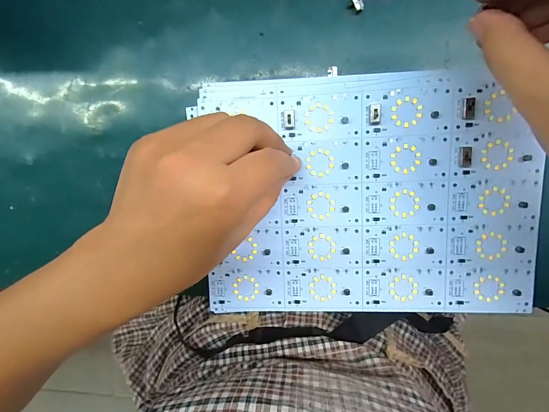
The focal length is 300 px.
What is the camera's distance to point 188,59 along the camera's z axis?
27.6 centimetres

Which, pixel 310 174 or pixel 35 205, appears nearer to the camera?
pixel 310 174

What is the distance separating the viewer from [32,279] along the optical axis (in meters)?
0.171

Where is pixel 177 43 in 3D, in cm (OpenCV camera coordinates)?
(-9.0, -15.2, 27.6)

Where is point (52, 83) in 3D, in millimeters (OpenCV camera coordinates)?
(-220, -121, 291)

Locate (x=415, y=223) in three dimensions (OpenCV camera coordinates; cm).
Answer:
(10.3, 1.3, 21.6)

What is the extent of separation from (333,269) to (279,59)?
19.1 cm

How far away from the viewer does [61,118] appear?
0.295 m

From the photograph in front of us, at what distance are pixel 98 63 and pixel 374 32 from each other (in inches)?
10.21

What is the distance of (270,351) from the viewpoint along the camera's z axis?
25.7cm

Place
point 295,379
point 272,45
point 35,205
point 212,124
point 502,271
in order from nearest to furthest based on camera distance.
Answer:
1. point 212,124
2. point 295,379
3. point 502,271
4. point 272,45
5. point 35,205

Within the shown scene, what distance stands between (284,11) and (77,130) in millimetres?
232

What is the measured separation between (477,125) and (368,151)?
2.86 inches

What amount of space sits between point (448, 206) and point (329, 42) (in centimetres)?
17.3

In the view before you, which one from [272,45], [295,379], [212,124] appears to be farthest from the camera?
[272,45]

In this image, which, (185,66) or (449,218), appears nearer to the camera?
(449,218)

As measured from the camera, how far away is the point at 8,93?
0.972 ft

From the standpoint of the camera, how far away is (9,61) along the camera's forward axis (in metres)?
0.295

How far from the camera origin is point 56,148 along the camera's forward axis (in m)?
0.305

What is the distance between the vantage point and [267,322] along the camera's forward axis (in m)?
0.301

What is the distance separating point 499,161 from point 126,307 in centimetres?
25.3

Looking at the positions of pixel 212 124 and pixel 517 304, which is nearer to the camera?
pixel 212 124

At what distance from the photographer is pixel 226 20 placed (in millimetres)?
265
